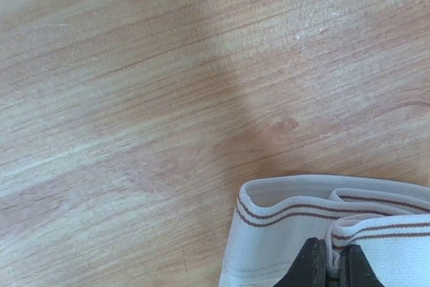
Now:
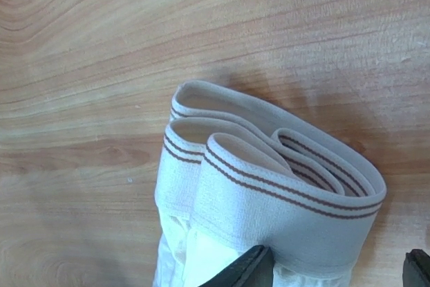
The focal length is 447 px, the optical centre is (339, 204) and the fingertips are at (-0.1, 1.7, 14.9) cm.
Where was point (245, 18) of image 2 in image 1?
[136, 18]
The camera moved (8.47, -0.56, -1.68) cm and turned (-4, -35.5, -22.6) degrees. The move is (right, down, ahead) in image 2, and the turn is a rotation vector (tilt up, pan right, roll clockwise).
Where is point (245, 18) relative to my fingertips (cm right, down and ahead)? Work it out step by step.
Same point in image 1: (136, 18)
Lens distortion: small
With the camera's turn undone = (136, 18) rotated by (4, 35.5, 22.6) degrees = (512, -24)
Parallax in x = 512 − 245 = 267 px
Pixels from centre = 512 − 339 = 173 px
Depth = (focal length × move right − pixels from centre × move ahead) / parallax = (447 × 8.47 − 173 × (-1.68)) / 267 = (3786.09 − (-290.64)) / 267 = 4076.73 / 267 = 15.3 cm
Right of the camera = (x − centre x) × depth / focal length = (245 − 339) × 15.3 / 447 = -3.2 cm
Down from the camera = (y − centre y) × depth / focal length = (18 − 204) × 15.3 / 447 = -6.4 cm
Offset = (right, down, depth) − fingertips = (-3.2, -6.4, 15.3) − (-0.1, 1.7, 14.9) = (-3.1, -8.1, 0.4) cm
Between the fingers? no
